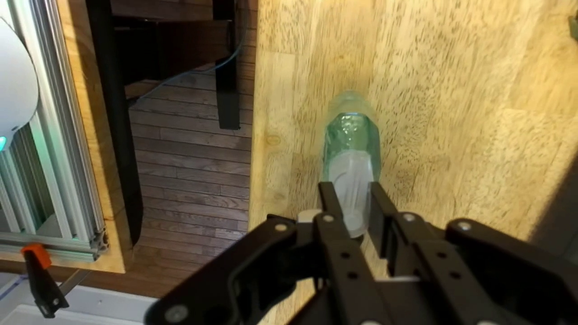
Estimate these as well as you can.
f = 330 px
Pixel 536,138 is 0.0 cm above the work surface.
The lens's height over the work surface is 31.9 cm.
